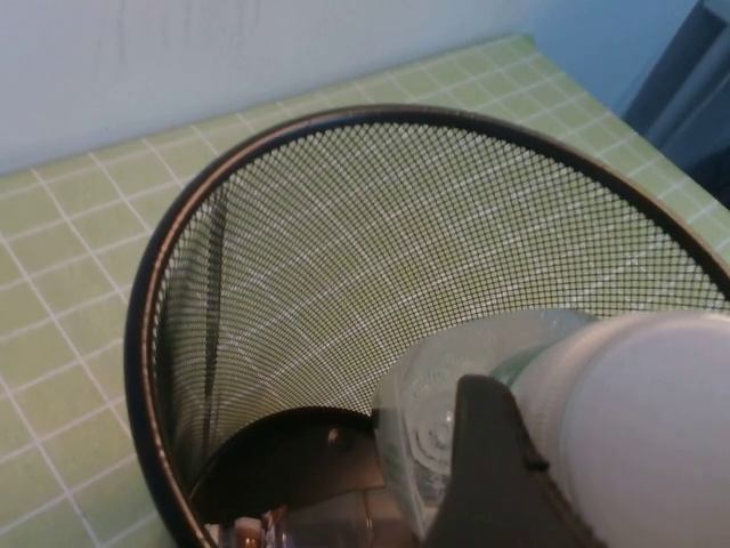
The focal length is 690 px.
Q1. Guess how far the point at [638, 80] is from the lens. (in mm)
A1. 1168

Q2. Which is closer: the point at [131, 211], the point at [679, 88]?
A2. point at [131, 211]

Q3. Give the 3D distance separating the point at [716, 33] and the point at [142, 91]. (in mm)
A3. 1020

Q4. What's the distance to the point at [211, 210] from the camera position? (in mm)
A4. 263

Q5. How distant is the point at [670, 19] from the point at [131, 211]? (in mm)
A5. 923

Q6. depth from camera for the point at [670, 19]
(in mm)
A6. 1086

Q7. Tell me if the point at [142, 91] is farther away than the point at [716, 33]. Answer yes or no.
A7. No

